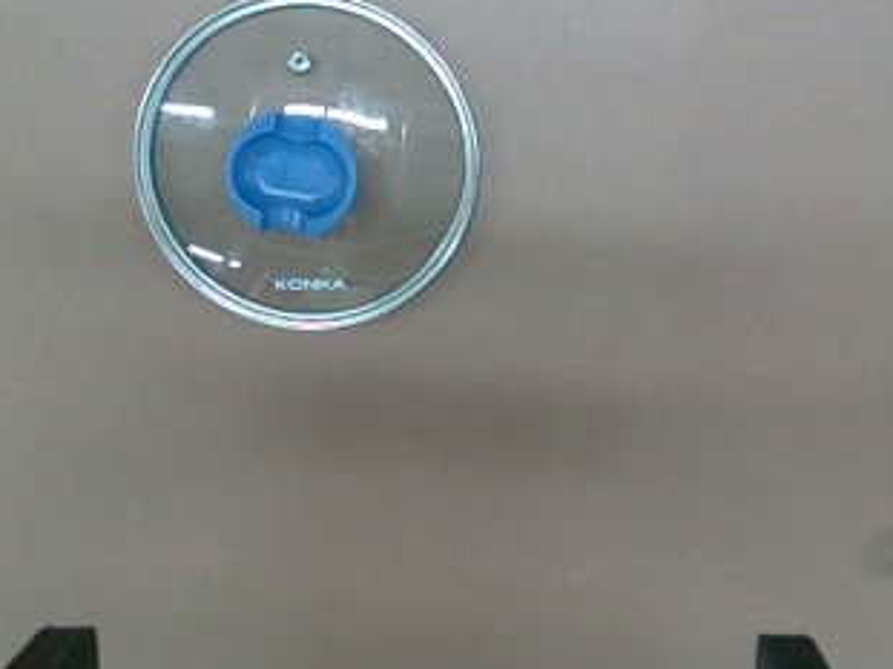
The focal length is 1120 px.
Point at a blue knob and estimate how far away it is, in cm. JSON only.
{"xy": [294, 176], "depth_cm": 51.4}
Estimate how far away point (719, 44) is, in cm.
56.0
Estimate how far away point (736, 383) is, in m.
0.593
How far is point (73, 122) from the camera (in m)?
0.558
